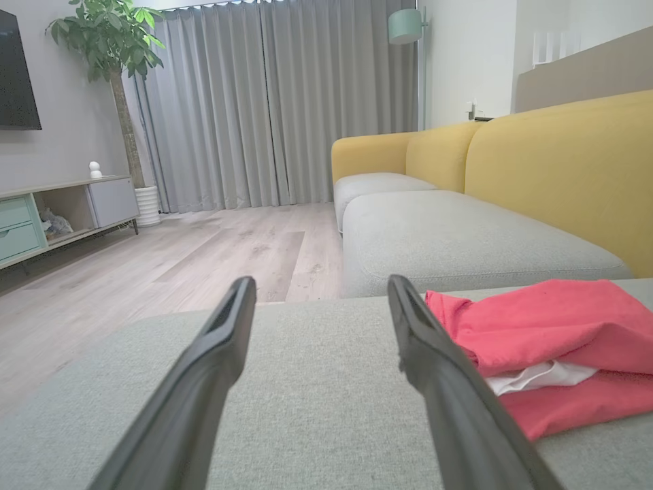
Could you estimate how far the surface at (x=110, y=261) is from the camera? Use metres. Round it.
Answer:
Maybe 2.02 m.
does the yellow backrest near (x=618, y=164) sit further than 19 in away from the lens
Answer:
yes
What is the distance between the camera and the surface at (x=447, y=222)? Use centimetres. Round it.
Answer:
It's about 88 cm away.
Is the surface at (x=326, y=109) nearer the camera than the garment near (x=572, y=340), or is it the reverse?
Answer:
The garment near (x=572, y=340) is closer to the camera.
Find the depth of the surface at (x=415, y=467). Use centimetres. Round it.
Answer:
That's 21 cm.
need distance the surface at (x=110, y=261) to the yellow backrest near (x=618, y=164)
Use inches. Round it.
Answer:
Close to 94 in.
